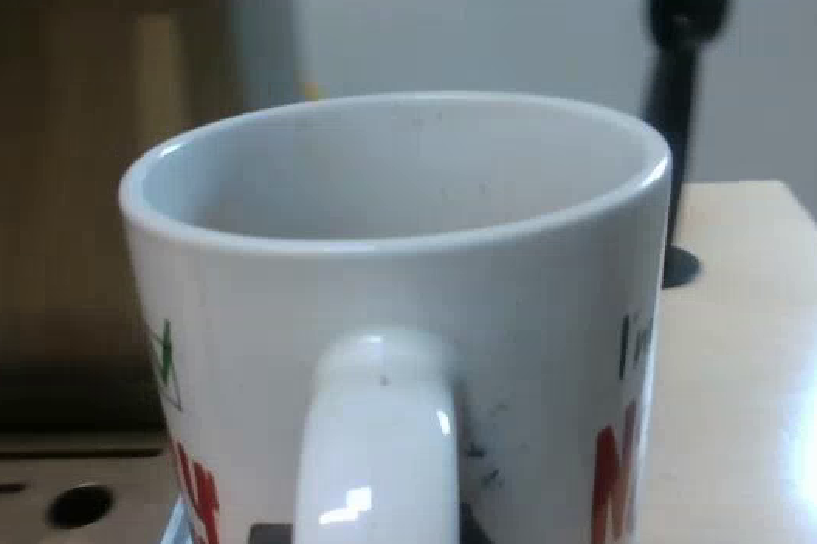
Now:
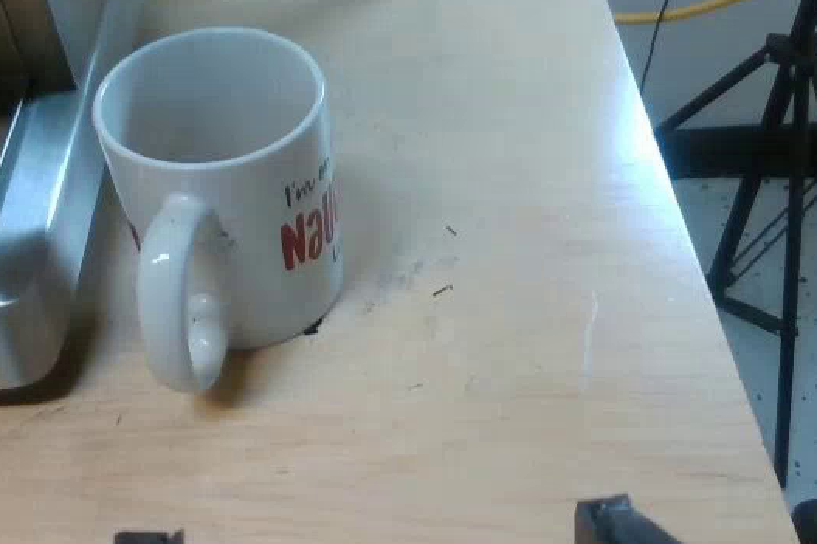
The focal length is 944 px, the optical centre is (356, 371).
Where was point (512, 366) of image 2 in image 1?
out of view
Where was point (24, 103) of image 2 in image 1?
hidden
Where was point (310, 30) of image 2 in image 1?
hidden
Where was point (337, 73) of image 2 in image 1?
hidden
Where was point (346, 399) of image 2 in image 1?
out of view
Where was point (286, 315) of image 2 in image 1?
out of view
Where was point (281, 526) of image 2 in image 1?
out of view
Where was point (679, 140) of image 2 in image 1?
out of view
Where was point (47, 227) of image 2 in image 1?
out of view
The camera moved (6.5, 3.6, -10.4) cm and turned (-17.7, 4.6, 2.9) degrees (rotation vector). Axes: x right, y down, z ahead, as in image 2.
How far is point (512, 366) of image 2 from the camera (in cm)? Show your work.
Match in image 1: out of view, so can't triangulate
Depth by eye ~ 36.9 cm
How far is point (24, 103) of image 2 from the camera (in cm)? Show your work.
Match in image 1: hidden, so can't triangulate
Depth by eye ~ 39.7 cm
